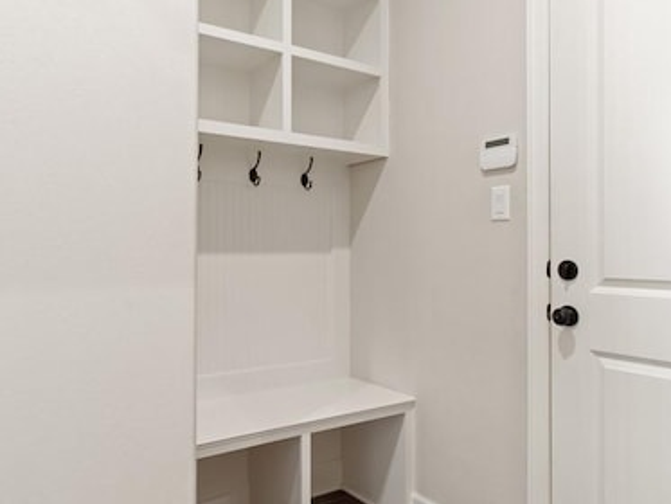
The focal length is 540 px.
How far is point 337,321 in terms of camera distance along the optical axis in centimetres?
254

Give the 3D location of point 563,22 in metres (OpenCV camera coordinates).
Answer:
(0.69, -0.70, 1.72)

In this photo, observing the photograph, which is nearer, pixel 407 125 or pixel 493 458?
pixel 493 458

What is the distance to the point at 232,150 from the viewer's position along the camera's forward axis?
2201 mm

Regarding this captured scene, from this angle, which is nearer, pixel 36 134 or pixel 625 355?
pixel 36 134

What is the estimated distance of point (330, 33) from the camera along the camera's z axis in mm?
2480

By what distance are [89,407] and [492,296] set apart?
133cm

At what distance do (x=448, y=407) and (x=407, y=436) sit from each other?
260mm

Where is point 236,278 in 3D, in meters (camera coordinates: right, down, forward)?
(-0.42, 0.11, 2.24)

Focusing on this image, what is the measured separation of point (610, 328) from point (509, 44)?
0.97 metres

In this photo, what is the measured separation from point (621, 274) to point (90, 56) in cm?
153

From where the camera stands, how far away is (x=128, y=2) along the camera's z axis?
1.33 meters

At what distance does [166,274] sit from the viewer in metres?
1.37

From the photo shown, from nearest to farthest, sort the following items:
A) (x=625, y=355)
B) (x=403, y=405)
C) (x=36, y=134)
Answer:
(x=36, y=134) < (x=625, y=355) < (x=403, y=405)

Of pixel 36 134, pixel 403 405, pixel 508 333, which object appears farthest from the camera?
pixel 403 405

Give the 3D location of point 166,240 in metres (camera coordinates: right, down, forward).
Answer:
(-0.44, -0.03, 1.37)

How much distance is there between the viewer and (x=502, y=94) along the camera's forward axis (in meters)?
1.87

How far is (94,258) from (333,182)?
142cm

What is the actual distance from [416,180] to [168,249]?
1155 millimetres

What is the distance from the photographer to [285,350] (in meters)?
2.37

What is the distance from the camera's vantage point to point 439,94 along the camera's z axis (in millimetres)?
2097

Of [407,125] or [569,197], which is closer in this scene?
[569,197]

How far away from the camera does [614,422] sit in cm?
160
